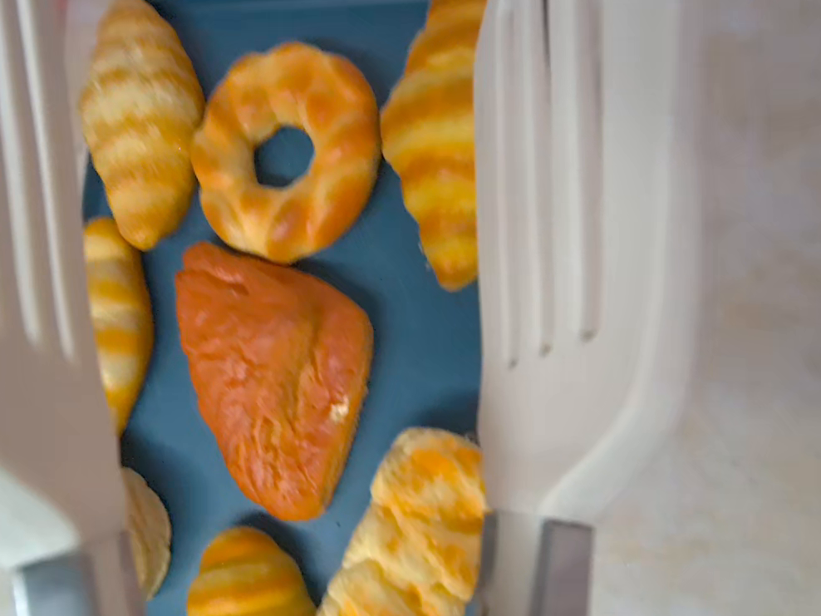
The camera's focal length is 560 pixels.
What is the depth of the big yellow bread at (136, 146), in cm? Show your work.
Physical span ~ 12.2 cm
Opposite edges: (125, 238), (153, 8)
Span in pixels = sqrt((153 - 125)**2 + (238 - 8)**2) = 232 px
Depth = focal length * physical span / span in pixels = 560 * 12.2 / 232 = 29.4 cm
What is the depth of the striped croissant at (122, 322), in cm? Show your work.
Physical span ~ 9.9 cm
Opposite edges: (106, 218), (135, 402)
Span in pixels = sqrt((135 - 106)**2 + (402 - 218)**2) = 186 px
Depth = focal length * physical span / span in pixels = 560 * 9.9 / 186 = 29.8 cm
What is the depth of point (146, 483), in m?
0.329
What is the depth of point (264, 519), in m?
0.308
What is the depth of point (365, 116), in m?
0.275
